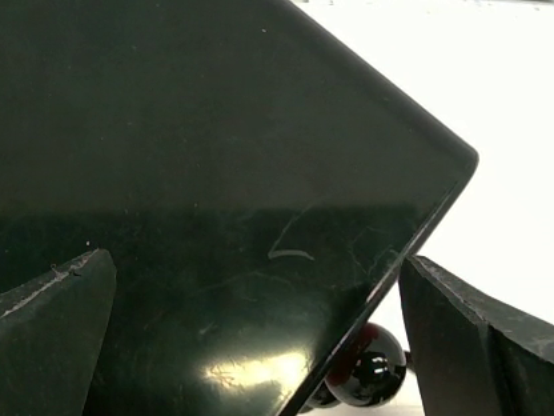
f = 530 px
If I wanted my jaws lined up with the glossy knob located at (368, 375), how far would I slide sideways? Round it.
Close to 4 cm to the right.
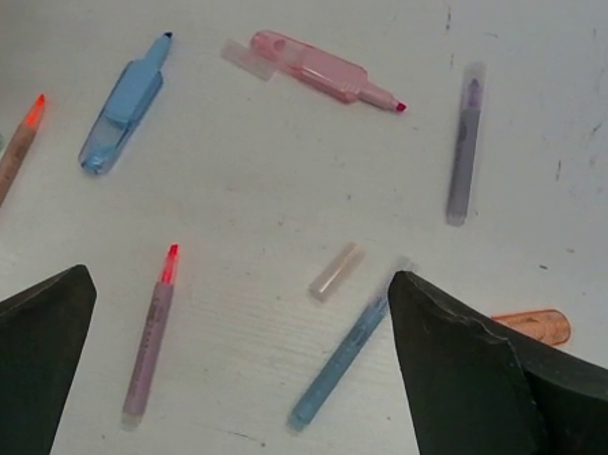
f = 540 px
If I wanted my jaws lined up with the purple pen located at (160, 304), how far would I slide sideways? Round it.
Close to 5 cm to the left.
